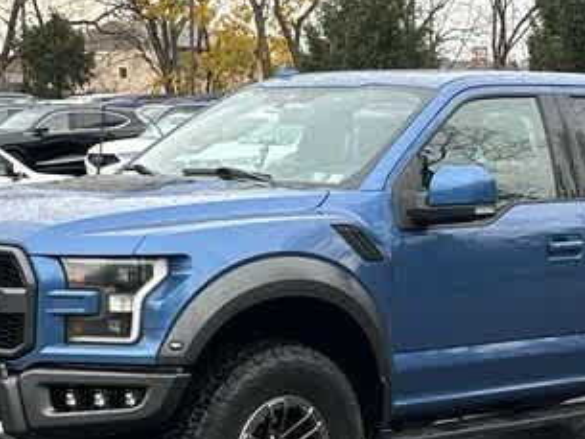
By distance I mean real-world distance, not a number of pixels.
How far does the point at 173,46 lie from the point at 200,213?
171 ft

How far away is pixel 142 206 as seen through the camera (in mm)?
5569

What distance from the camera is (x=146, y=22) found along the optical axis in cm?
5557

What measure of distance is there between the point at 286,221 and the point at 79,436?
3.63ft

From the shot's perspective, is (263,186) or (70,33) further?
(70,33)

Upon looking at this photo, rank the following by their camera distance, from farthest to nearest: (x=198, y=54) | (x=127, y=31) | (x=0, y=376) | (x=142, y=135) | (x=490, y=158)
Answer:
(x=127, y=31) → (x=198, y=54) → (x=142, y=135) → (x=490, y=158) → (x=0, y=376)

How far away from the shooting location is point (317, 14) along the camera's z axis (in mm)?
41429

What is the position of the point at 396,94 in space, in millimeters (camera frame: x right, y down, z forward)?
(448, -539, 6552)

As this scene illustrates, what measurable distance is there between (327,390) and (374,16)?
30656mm

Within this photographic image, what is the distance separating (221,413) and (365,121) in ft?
5.28

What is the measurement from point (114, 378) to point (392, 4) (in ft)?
104

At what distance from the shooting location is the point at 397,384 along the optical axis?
5986 mm

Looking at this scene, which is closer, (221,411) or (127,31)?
(221,411)

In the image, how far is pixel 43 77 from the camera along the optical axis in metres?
56.0

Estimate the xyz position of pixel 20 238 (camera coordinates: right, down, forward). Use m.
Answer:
(-0.95, 0.07, 5.37)

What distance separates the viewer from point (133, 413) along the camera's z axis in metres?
5.27

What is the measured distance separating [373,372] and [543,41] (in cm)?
3166

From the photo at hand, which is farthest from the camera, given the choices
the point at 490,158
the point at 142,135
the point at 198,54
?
the point at 198,54

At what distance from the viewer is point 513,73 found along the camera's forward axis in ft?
22.7

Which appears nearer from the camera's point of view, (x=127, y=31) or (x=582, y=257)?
(x=582, y=257)

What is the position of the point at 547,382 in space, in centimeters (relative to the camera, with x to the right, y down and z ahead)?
(110, 70, 650)

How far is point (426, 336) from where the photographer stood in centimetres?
605

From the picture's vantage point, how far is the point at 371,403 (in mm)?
6031
